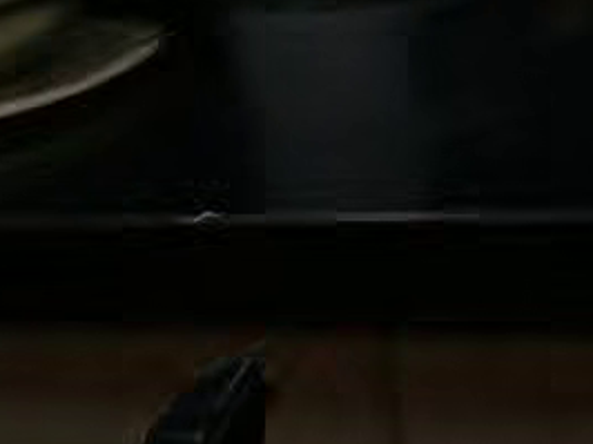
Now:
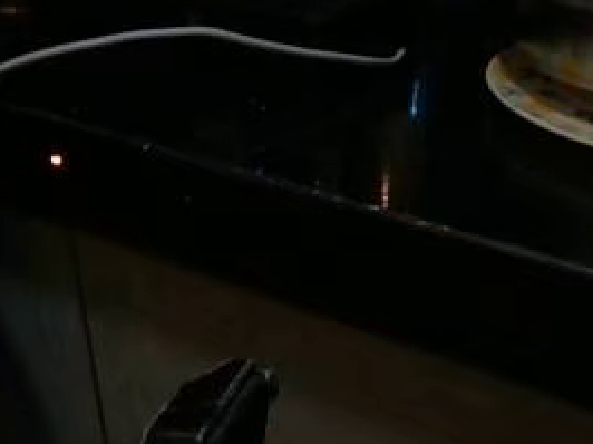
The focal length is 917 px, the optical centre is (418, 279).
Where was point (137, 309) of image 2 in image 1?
out of view
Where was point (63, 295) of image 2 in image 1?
out of view
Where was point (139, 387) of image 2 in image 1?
out of view
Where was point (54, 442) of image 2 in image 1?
out of view
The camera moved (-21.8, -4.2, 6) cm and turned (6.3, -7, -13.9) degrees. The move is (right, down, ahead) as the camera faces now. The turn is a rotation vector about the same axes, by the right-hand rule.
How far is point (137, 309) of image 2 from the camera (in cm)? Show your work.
In image 1: out of view, so can't triangulate
Estimated depth ≈ 41.2 cm
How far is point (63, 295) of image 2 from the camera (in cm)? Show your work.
In image 1: out of view, so can't triangulate
Estimated depth ≈ 43.6 cm
